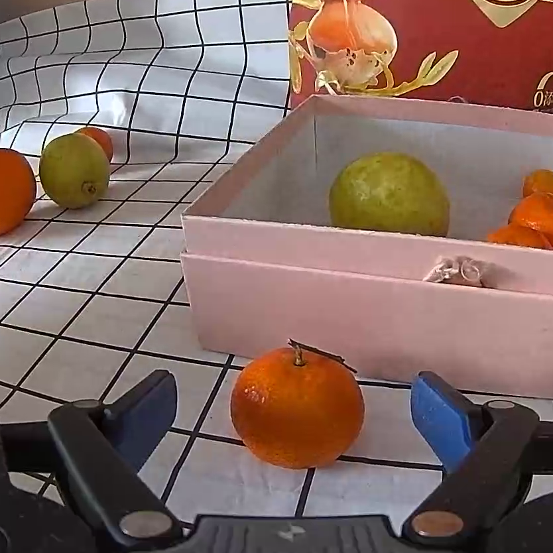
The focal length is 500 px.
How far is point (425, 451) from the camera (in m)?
0.166
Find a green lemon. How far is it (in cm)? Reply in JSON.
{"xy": [75, 172], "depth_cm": 33.9}
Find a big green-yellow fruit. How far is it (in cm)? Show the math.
Location: (390, 193)
Edge pixels: (332, 186), (448, 197)
Size in the image = √((448 - 332)² + (197 - 186)²) = 117 px
True size ≈ 6.0 cm
Depth = focal length · true size / size in the image = 500 · 6.0 / 117 = 25.6 cm
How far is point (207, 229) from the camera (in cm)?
18.6
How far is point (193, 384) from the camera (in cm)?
20.4
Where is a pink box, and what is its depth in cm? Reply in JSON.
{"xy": [433, 319], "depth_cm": 17.4}
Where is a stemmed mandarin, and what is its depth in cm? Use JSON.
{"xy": [297, 407], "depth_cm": 13.6}
